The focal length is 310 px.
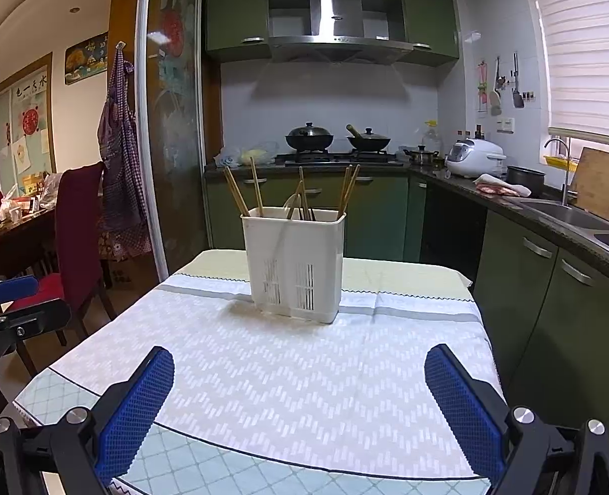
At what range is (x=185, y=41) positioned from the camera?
139.9cm

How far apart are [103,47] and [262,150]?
1865mm

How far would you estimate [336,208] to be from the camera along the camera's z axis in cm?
192.9

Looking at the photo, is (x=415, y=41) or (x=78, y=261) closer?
(x=78, y=261)

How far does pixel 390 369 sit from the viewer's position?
355 mm

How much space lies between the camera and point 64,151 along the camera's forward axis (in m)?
2.217

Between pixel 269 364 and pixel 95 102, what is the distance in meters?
2.904

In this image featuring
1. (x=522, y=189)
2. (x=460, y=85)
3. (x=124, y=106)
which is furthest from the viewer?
(x=460, y=85)

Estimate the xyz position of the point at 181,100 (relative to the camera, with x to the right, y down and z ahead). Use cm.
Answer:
(-66.7, -82.3, 148.2)

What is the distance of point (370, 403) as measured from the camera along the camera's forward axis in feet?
1.003

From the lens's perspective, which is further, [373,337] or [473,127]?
[473,127]

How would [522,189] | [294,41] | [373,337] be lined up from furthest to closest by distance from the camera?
[294,41] → [522,189] → [373,337]

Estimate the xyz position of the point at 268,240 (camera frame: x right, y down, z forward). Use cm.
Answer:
(-5.1, -1.0, 43.5)

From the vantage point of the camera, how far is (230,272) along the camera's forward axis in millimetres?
638

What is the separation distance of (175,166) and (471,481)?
1.629 m

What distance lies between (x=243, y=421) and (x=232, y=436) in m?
0.022

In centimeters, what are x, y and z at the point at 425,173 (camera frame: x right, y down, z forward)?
(69.0, -42.6, 163.4)

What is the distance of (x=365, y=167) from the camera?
184.5 cm

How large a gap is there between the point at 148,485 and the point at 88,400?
157 millimetres

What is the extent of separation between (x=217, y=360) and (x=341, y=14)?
2256 millimetres

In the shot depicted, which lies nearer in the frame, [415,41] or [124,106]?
[124,106]

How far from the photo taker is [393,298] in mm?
516

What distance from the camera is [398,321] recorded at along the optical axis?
453 mm
